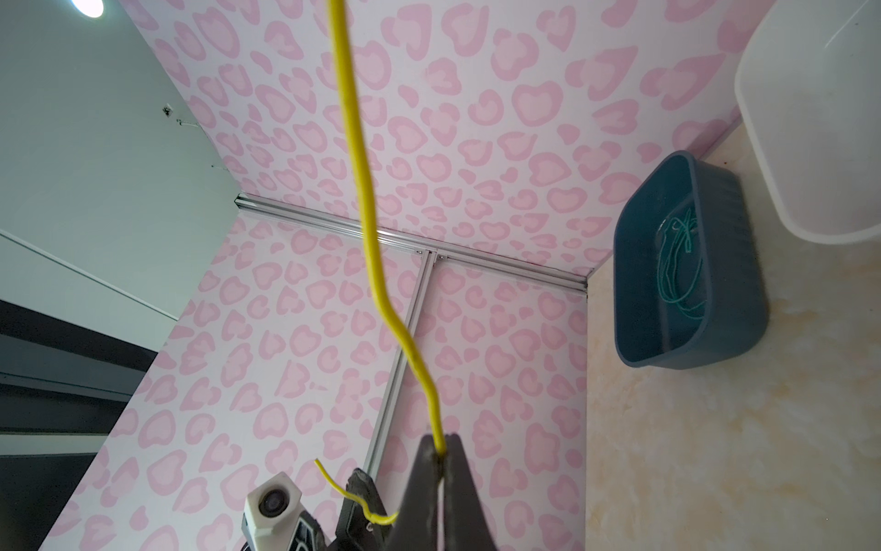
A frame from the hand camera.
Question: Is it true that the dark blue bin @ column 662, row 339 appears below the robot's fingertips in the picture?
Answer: no

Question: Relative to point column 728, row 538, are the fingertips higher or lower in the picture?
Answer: higher

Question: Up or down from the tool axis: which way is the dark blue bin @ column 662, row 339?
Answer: down

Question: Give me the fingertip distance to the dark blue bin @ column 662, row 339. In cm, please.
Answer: 44.6 cm

